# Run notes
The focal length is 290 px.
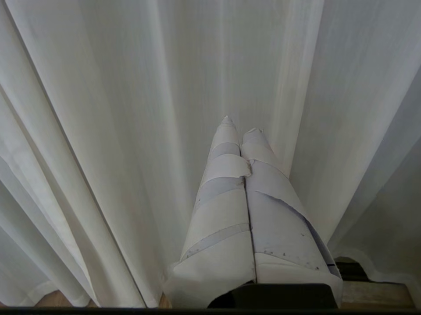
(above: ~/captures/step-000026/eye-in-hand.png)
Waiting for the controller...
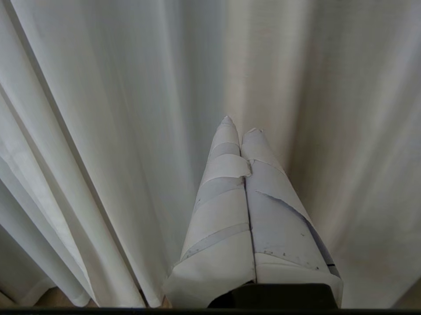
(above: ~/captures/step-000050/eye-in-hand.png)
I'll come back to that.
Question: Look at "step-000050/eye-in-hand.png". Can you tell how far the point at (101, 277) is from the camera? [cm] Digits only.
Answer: 79.7

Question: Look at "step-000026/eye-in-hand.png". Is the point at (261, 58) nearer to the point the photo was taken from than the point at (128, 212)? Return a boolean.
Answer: True

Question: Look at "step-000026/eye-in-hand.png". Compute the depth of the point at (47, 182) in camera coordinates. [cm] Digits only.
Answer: 54.5

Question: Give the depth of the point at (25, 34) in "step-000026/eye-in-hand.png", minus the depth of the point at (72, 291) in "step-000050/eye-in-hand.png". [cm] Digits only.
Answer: -52.9

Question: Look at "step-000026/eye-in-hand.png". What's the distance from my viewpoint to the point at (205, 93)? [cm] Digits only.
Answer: 53.0

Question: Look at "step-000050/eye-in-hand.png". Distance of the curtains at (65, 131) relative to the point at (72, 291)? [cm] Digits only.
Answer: 67.1

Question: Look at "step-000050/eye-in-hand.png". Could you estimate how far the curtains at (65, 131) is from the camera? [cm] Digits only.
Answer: 50.7

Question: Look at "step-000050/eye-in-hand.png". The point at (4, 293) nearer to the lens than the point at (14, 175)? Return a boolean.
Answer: False

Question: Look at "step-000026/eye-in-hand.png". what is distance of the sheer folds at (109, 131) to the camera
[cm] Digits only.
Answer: 55.0

